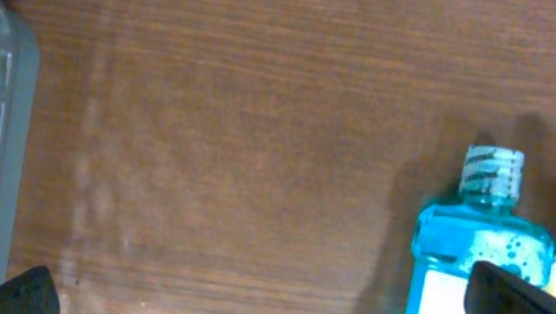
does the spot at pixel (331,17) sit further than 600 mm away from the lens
no
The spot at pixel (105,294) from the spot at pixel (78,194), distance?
about 75 mm
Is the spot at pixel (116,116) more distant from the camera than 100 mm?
yes
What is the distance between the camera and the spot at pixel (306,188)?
about 286 mm
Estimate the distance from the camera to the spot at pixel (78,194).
about 299 mm
